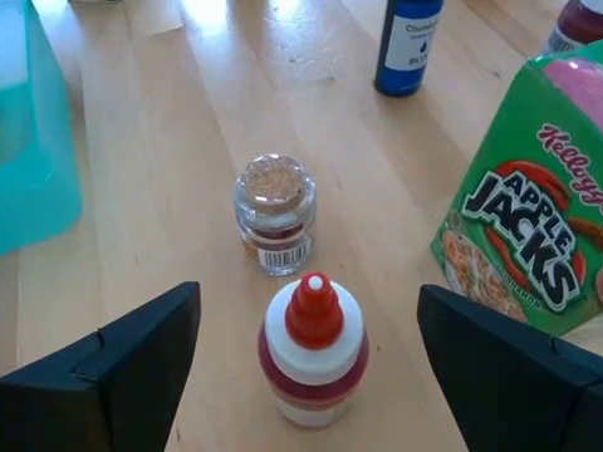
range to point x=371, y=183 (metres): 0.26
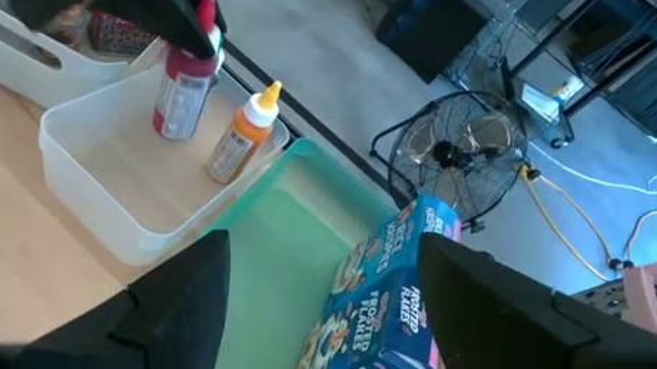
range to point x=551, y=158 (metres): 3.10
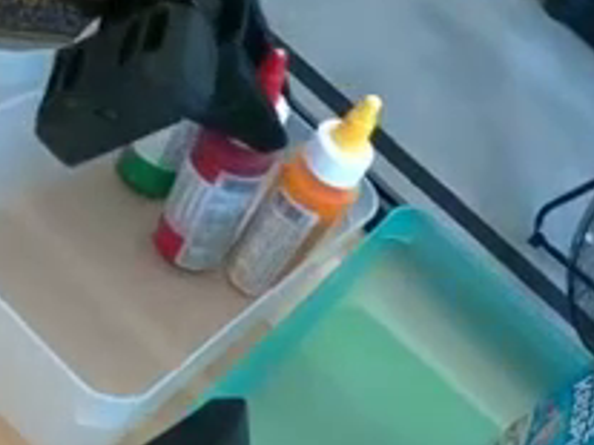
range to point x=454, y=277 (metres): 0.45
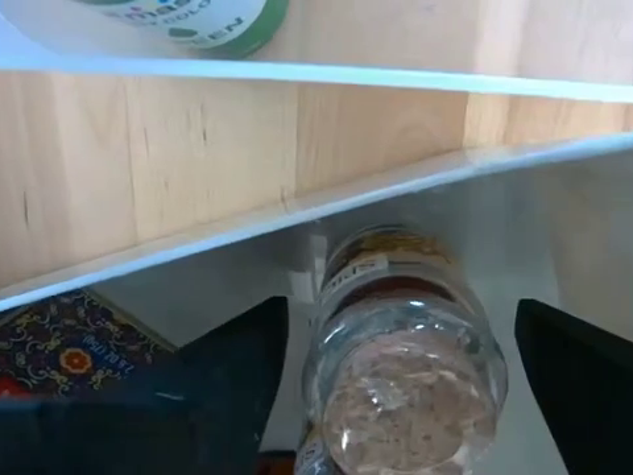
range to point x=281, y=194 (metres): 0.12
